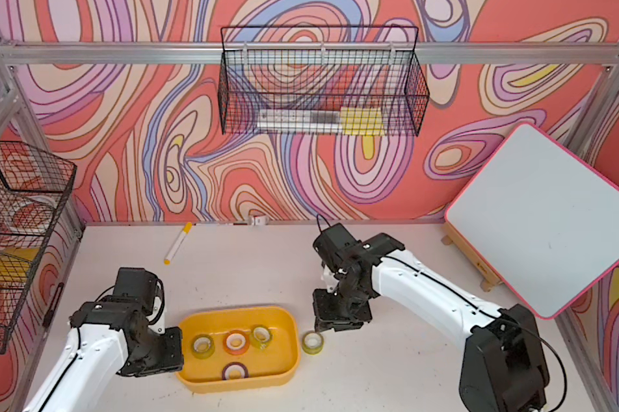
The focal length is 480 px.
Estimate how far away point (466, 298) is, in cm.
59.2
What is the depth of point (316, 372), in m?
0.966
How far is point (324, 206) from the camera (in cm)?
123.6
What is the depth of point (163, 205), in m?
1.222
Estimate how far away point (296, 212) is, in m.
1.247
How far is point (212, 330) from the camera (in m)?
1.020
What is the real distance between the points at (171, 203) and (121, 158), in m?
0.164
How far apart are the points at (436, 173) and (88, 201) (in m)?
0.869
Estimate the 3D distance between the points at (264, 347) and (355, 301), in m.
0.277
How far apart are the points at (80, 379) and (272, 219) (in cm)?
81.7
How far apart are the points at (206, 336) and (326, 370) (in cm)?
26.0
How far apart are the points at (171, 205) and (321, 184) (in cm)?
38.7
